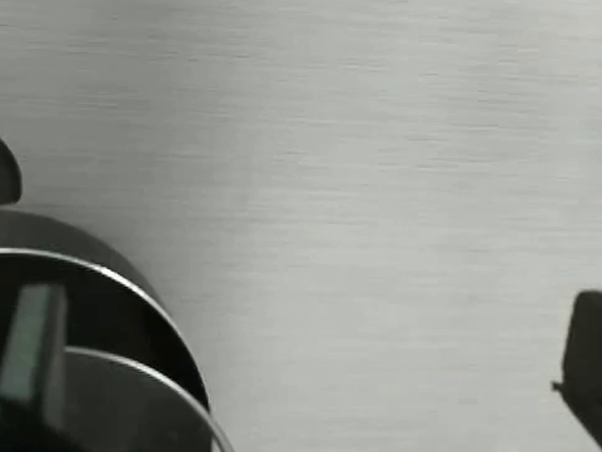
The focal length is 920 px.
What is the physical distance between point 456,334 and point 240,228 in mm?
187

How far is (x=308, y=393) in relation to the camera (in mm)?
664

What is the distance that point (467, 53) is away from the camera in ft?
2.048

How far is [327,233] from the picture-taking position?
629 mm

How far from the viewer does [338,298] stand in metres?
0.648

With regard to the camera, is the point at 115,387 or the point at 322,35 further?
the point at 322,35

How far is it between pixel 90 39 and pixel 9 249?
0.155m

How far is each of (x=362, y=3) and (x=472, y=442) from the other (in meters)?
0.344

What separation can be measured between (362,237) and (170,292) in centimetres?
13.6

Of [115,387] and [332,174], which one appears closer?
[115,387]

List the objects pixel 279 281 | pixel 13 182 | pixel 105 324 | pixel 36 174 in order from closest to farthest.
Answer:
pixel 13 182 → pixel 105 324 → pixel 36 174 → pixel 279 281

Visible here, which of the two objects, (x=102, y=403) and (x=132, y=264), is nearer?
(x=102, y=403)

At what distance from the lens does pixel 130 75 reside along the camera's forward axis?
1.802 ft

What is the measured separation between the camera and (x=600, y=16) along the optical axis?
2.133 feet

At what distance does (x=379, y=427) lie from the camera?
693 millimetres

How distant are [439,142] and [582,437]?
0.912 ft

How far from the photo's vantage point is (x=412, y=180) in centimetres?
64.0

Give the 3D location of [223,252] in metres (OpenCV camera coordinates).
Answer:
(-0.052, 0.017, 0.607)

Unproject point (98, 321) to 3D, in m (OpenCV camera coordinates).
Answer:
(-0.107, 0.051, 0.476)

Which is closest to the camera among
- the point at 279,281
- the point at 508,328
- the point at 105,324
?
the point at 105,324

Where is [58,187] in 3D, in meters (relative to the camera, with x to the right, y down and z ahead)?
(-0.150, -0.024, 0.554)

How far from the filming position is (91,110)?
54.7 cm

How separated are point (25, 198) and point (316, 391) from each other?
9.92 inches
